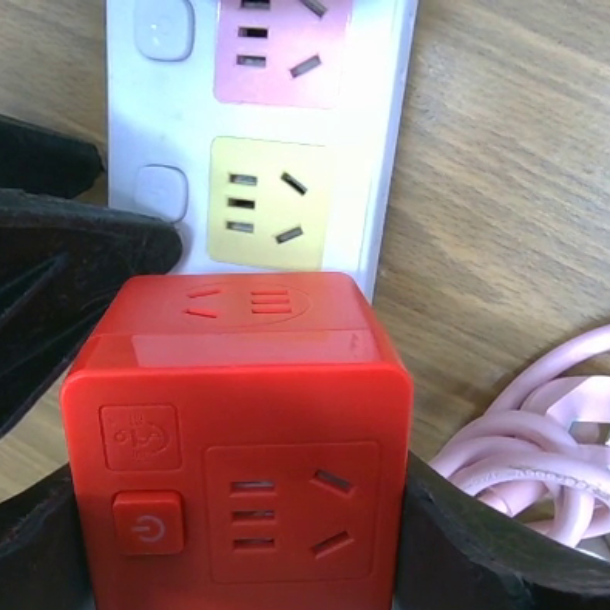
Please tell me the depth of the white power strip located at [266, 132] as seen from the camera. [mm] 159 mm.
